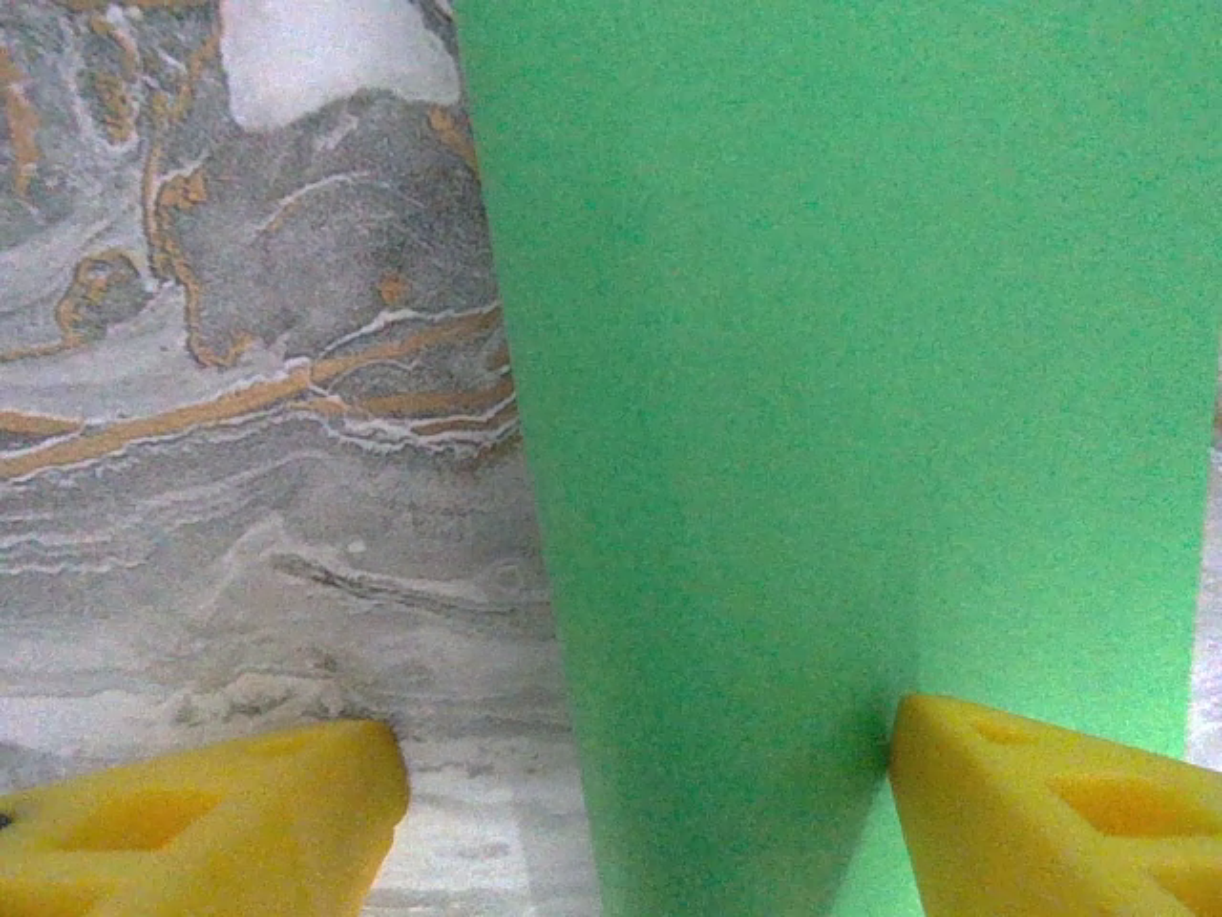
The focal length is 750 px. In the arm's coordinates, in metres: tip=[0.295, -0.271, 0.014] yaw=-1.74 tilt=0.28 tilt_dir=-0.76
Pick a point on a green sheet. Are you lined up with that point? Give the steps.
Green sheet: pixel (860, 272)
Where the gripper would land: (630, 741)
Error right in the image ≈ 0.025 m
Error up in the image ≈ 0.056 m
Image right, in the arm's axes = (cos(yaw), sin(yaw)) = (cos(-1.74), sin(-1.74)) = (-0.168, -0.986)
Image up, in the arm's axes = (-sin(yaw), cos(yaw)) = (0.986, -0.168)
Move = error right × image right + error up × image up = 0.025 × (-0.168, -0.986) + 0.056 × (0.986, -0.168) = (0.051, -0.034) m
New position = tip + move = (0.295, -0.271) + (0.051, -0.034) = (0.346, -0.305) m
Distance to move = √(0.051² + (-0.034)²) = 0.061 m
Lined up (within 0.02 m)? 0.061 ≥ 0.02, so no
